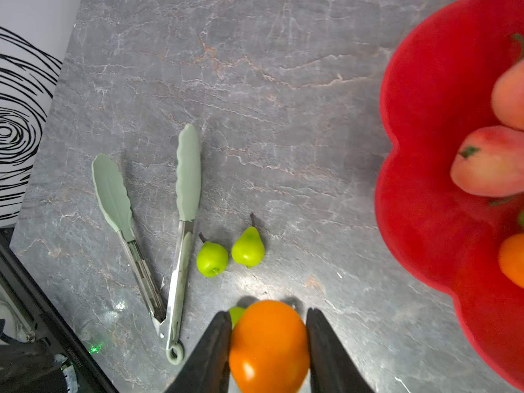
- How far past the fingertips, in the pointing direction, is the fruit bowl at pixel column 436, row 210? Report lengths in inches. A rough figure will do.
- Approximately 3 inches.
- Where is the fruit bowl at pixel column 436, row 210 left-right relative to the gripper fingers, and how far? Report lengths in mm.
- Best guess: 119 millimeters to the right.
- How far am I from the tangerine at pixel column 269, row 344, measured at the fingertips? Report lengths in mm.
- The tangerine at pixel column 269, row 344 is 18 millimeters away.
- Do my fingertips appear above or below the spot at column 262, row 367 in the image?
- In the image, the fingertips are above the spot at column 262, row 367.
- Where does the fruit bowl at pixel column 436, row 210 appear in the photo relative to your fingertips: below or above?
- In the photo, the fruit bowl at pixel column 436, row 210 is above the fingertips.
